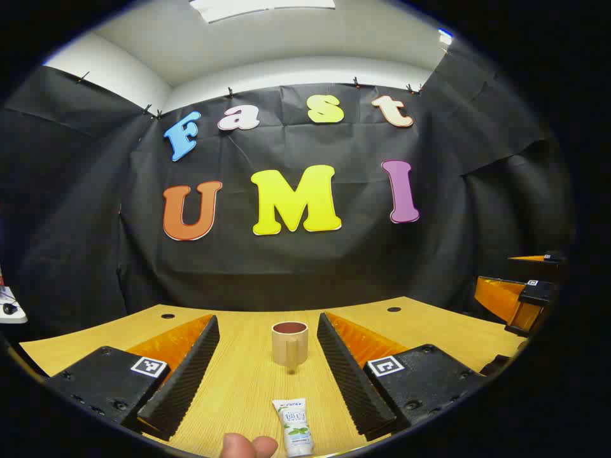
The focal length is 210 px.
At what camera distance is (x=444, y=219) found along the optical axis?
77.5 cm

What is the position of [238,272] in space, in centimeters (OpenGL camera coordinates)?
(-23.2, -17.6, -67.7)

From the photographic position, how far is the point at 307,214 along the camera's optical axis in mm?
749

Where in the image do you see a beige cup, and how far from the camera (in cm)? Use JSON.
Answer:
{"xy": [289, 343], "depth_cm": 30.1}

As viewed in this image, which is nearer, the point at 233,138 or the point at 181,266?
the point at 181,266

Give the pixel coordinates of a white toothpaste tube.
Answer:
(294, 426)

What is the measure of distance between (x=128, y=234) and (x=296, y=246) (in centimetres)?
73.1

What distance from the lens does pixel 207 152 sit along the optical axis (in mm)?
804

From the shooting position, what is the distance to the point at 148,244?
65.9 cm

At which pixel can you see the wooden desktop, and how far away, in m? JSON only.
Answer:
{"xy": [249, 381], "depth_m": 0.246}

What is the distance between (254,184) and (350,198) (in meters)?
0.38

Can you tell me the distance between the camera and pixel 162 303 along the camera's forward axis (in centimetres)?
63.4

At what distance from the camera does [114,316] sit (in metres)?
0.49

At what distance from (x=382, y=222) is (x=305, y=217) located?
29.9 cm

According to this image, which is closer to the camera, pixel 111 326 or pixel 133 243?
pixel 111 326

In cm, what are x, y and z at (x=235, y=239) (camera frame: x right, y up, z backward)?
(-25.4, -4.3, -70.6)

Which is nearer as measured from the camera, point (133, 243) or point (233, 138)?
point (133, 243)

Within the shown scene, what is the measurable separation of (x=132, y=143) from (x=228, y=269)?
0.95 metres

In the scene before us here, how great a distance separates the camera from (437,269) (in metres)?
0.75

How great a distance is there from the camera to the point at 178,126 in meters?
0.82
